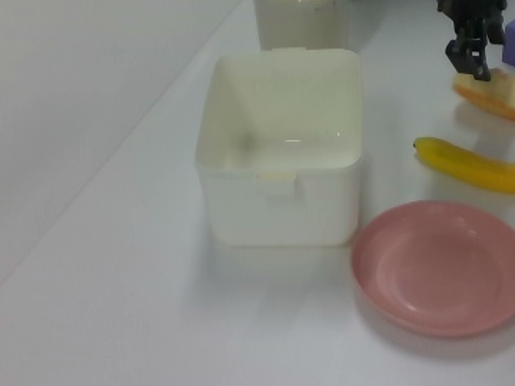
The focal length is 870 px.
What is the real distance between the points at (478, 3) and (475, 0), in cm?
0.7
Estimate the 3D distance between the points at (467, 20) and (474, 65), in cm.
6.3
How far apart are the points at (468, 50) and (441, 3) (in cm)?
6.8
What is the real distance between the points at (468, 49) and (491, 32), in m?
0.110
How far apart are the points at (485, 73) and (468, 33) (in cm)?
8.8
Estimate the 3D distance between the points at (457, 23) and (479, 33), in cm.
3.9
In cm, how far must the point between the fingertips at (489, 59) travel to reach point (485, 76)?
3.6
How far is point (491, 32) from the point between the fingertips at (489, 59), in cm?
3.6
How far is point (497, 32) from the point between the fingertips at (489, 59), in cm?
3.7
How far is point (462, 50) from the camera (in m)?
1.057
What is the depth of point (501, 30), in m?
1.150
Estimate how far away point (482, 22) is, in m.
1.073
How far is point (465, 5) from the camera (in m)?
1.034
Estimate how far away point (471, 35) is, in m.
1.072
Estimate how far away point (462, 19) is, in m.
1.054
